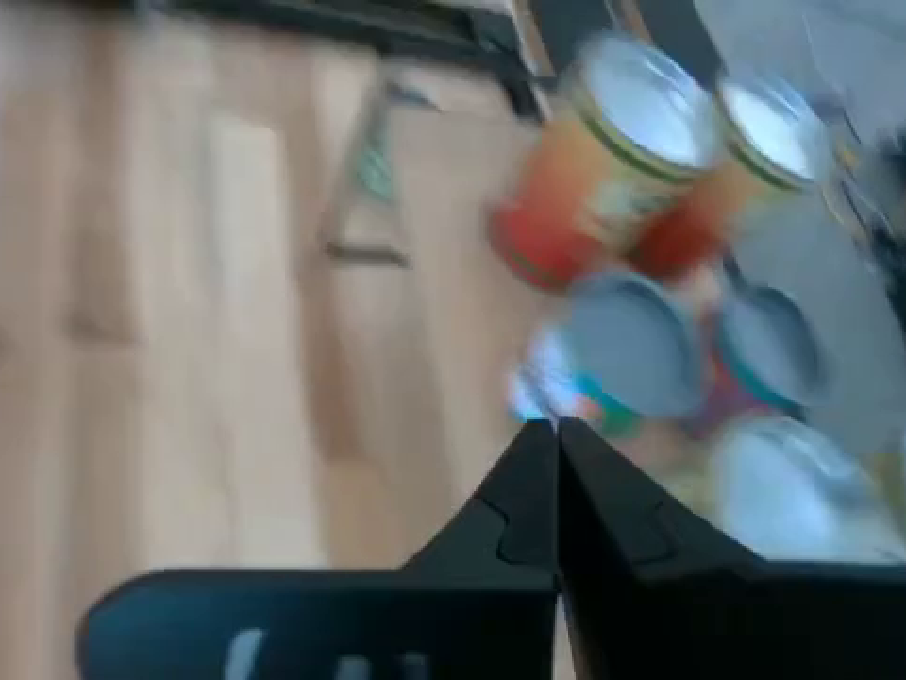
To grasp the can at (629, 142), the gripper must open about 5.9 cm.
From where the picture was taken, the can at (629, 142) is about 22.9 cm away.
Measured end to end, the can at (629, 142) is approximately 11.1 cm.
